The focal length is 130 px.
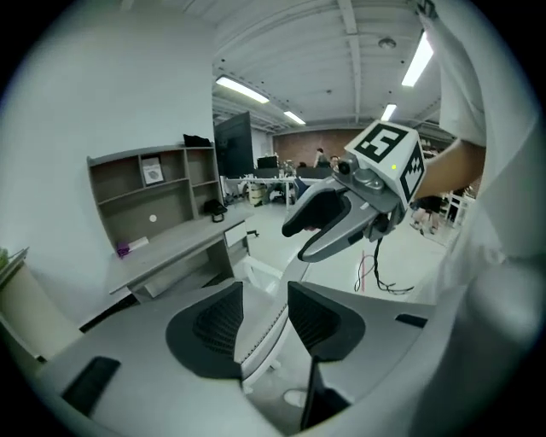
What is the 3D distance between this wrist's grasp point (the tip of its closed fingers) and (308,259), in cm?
3.7

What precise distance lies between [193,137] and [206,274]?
44.82 inches

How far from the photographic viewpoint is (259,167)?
10.419ft

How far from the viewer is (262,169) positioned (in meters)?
3.082

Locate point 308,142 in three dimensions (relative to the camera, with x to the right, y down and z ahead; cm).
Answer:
(158.1, -324.9, 492.5)

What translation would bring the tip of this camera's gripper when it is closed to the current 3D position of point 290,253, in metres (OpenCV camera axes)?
(0.242, 0.408, 1.532)

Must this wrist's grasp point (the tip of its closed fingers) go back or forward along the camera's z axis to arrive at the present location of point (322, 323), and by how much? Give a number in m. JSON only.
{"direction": "back", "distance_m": 0.049}

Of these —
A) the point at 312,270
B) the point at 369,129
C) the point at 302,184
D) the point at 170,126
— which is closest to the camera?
the point at 369,129

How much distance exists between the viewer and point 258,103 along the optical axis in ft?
9.405

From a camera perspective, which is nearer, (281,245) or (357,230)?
(357,230)

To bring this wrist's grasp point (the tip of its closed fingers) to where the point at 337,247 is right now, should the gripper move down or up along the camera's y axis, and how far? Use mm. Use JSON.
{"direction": "up", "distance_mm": 24}

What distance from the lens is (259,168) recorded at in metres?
3.168

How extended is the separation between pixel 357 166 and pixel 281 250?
1646mm

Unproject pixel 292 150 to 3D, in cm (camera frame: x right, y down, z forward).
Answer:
(93.3, -306.7, 534.3)

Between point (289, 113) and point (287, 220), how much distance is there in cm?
408.7

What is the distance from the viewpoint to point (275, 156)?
9.272 feet

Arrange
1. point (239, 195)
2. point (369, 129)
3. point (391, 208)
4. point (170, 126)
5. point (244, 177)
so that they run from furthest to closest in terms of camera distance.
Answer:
point (239, 195) → point (244, 177) → point (170, 126) → point (369, 129) → point (391, 208)

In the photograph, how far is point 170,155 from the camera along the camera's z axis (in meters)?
0.738

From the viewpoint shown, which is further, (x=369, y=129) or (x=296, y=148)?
(x=296, y=148)

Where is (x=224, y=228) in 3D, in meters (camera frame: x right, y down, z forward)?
(-0.302, 0.062, 0.806)

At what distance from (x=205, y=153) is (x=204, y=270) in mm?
1042

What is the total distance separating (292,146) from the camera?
5.273 metres

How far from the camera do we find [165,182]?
0.754 m

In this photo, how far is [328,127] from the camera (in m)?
4.283

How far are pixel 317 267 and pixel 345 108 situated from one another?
4654mm

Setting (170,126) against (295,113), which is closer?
(170,126)

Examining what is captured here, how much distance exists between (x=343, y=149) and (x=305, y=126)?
5.963ft
